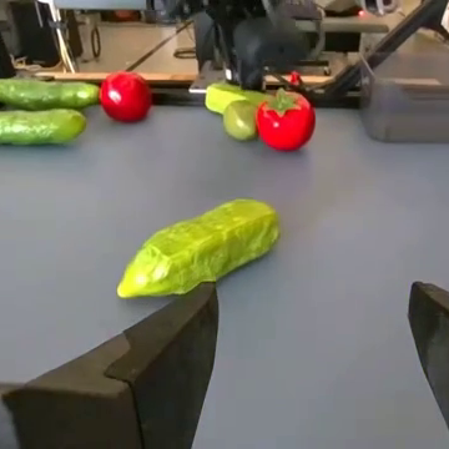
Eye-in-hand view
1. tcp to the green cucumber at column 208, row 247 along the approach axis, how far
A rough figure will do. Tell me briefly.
About 0.16 metres, forward only.
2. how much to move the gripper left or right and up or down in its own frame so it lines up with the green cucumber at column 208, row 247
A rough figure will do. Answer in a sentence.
You'd move 0.06 metres left and 0.05 metres down.
